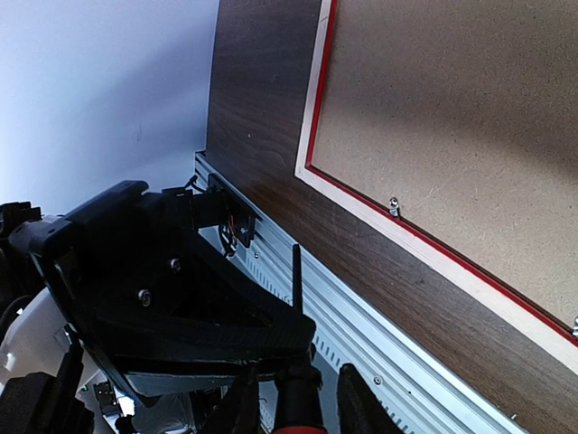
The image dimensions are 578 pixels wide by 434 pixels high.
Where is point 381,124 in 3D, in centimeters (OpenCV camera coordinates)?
(7.5, -7.7, 24.6)

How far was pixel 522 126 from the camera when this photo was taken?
149 mm

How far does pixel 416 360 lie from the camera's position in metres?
0.258

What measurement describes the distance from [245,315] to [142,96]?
1.924 ft

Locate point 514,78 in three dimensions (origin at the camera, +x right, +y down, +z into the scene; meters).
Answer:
(0.140, -0.087, 0.146)

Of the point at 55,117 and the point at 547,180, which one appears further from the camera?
the point at 55,117

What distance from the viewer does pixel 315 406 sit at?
79 millimetres

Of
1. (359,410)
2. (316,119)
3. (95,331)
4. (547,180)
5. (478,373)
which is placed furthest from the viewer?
(316,119)

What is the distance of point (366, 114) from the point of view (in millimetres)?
259

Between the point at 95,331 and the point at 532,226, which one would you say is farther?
the point at 532,226

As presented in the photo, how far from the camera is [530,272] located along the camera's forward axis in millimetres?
157

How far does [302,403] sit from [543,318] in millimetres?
176

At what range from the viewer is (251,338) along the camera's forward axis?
0.321 feet

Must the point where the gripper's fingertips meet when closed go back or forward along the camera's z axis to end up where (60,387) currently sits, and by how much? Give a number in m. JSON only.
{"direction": "back", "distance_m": 0.018}

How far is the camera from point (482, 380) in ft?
0.650

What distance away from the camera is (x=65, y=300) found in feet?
0.317

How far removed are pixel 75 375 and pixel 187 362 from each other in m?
0.049

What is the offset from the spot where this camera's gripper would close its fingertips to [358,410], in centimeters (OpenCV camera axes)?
(1.4, -0.6, -2.8)

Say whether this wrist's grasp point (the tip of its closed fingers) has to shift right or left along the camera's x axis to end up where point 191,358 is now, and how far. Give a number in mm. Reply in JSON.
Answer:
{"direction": "left", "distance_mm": 38}

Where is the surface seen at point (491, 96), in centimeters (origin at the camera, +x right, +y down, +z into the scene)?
(13.0, -7.8, 16.2)

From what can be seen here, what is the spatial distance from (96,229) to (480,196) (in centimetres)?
22.3

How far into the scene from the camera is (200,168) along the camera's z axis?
68.0cm

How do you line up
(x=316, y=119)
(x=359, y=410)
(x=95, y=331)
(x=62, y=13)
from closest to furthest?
1. (x=359, y=410)
2. (x=95, y=331)
3. (x=316, y=119)
4. (x=62, y=13)

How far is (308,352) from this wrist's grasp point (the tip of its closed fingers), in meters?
0.011

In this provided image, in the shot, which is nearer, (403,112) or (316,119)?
(403,112)

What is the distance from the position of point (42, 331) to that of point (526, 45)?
0.974ft
